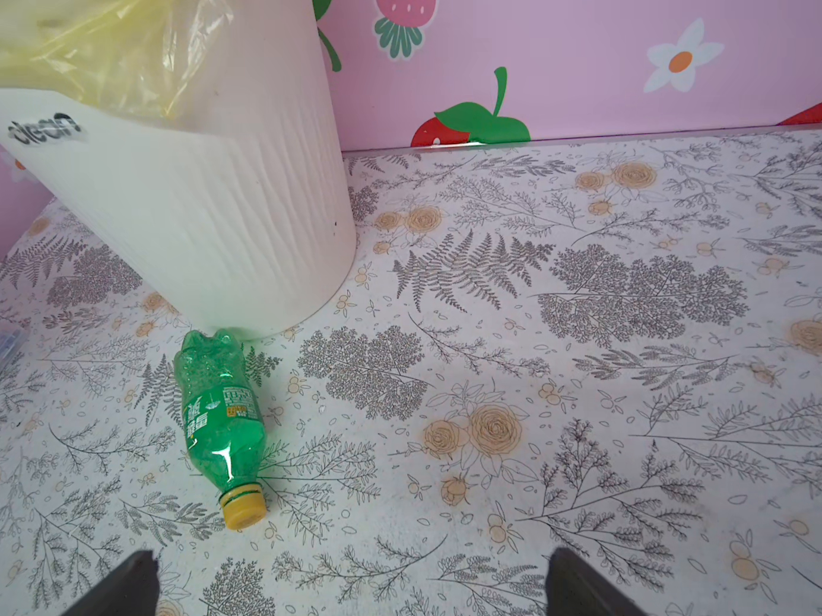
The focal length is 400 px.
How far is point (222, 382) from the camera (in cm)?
32.7
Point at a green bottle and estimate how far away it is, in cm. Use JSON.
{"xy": [222, 411], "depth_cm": 30.9}
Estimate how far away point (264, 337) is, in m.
0.41
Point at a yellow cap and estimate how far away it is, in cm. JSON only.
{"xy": [242, 502], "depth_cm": 28.6}
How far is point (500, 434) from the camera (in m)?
0.31
